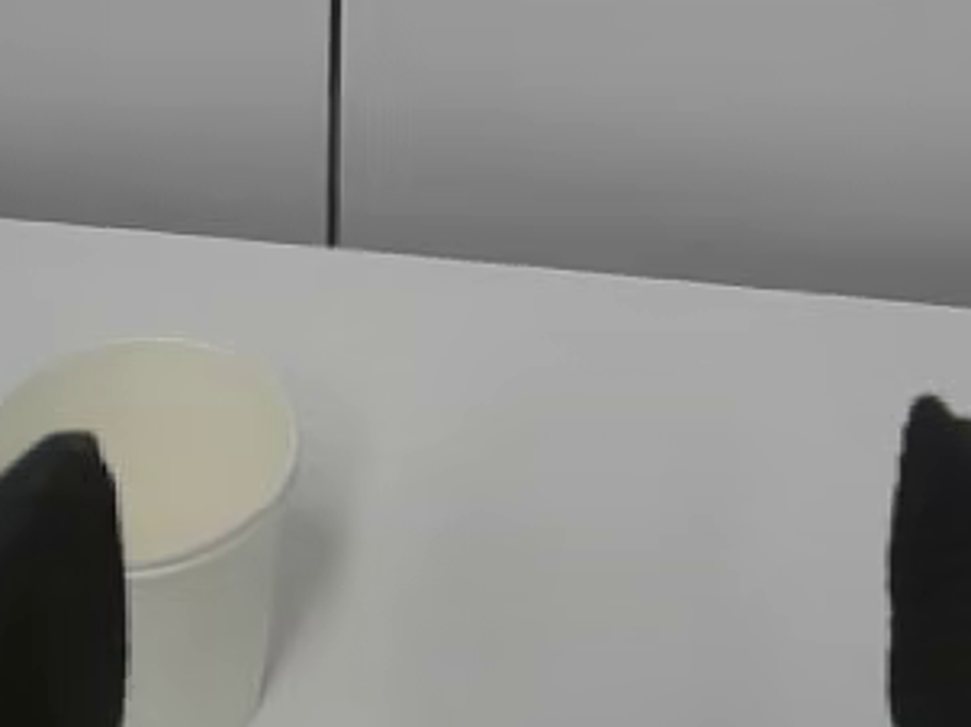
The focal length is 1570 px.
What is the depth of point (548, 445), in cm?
48.7
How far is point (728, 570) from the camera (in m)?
0.449
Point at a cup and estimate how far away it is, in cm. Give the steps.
Position in the image: (191, 419)
Edges: (89, 351), (257, 698)
Apparent size = sqrt((257 - 89)**2 + (698 - 351)**2) = 386 px
Actual size ~ 9.4 cm
Depth = focal length * actual size / apparent size = 1570 * 9.4 / 386 = 38.2 cm
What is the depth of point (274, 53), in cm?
58.8
